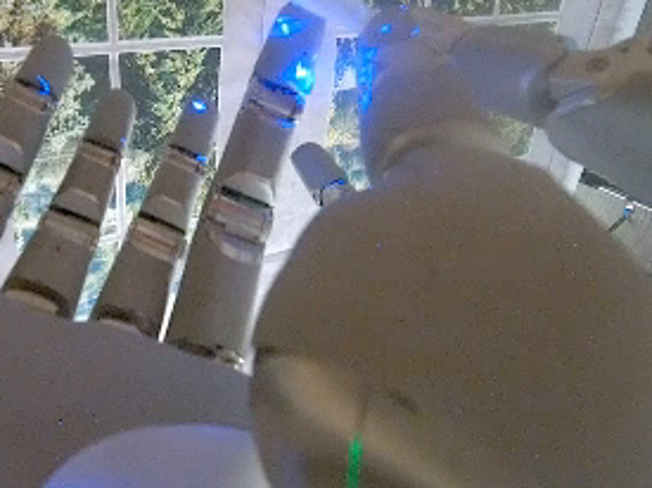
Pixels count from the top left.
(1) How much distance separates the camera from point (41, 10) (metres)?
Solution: Roughly 0.413 m
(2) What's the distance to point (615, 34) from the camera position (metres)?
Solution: Roughly 0.850 m
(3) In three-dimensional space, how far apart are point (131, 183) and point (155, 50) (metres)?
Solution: Roughly 0.134 m
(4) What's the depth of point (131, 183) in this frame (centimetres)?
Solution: Roughly 54.0 cm
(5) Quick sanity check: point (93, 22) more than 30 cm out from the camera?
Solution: Yes
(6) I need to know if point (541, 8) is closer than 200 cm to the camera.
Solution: Yes
